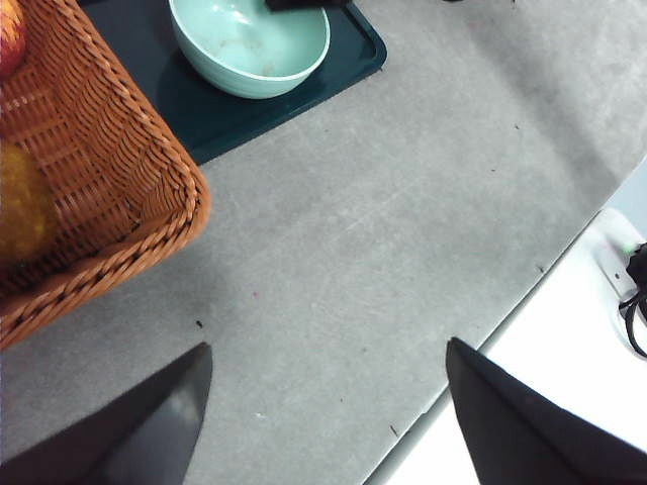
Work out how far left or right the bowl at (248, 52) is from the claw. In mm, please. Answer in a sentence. Lining my fingers up with the bowl at (248, 52) takes a sideways move of 72 millimeters left.
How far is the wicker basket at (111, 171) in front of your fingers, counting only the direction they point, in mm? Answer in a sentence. In the gripper's forward direction, the gap from the tips to the wicker basket at (111, 171) measures 197 millimeters.
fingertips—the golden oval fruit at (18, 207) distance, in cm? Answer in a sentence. The golden oval fruit at (18, 207) is located 20.7 centimeters from the end effector's fingertips.
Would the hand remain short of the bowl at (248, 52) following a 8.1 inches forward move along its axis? Yep.
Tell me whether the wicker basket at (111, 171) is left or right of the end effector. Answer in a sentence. For alignment with the wicker basket at (111, 171), the direction of travel is left.
